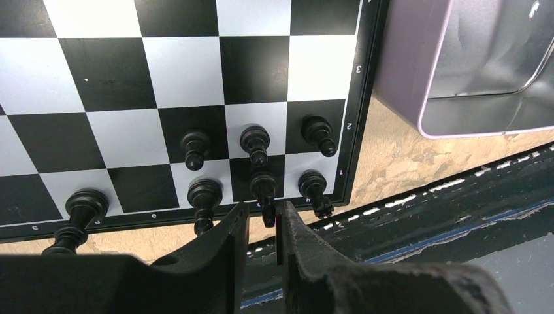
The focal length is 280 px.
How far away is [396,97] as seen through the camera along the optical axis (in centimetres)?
13.8

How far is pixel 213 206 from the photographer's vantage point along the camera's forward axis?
0.157m

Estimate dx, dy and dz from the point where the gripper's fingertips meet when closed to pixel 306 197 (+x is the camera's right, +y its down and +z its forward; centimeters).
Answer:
(2.4, -0.1, 3.3)

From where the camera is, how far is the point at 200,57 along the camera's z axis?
0.125m

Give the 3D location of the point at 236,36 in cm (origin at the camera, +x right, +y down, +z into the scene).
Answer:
(-1.9, -5.4, 12.3)

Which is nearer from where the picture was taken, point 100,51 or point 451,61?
point 100,51

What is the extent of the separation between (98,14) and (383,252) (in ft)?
0.842

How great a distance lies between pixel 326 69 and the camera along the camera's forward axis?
0.455ft

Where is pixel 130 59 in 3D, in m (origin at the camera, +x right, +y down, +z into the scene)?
(-0.065, -0.043, 0.120)

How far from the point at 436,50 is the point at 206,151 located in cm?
11.2

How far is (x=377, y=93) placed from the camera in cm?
15.7

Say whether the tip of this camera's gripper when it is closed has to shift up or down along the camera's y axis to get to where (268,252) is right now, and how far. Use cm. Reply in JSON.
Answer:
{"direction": "down", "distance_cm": 4.9}

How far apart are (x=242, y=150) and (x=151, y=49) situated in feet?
0.210

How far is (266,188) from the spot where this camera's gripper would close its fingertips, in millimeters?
15

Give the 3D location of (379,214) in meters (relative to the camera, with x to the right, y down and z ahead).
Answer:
(0.078, 0.043, 0.223)

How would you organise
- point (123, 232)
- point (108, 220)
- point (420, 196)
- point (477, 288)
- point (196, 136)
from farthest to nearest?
point (420, 196), point (123, 232), point (108, 220), point (196, 136), point (477, 288)

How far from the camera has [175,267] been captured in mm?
62

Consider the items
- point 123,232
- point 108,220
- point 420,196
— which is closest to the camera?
point 108,220

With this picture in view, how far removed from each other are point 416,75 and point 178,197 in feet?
0.451

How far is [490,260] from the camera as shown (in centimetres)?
28.2

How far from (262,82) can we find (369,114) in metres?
0.076

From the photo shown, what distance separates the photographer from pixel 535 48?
16.8cm

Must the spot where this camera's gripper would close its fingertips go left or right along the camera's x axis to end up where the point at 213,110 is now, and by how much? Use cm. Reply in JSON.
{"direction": "left", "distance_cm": 2.6}

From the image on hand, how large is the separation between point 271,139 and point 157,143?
59 millimetres

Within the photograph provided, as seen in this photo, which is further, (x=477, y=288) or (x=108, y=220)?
(x=108, y=220)

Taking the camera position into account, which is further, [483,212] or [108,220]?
[483,212]

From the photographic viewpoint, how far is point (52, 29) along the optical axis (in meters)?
0.109
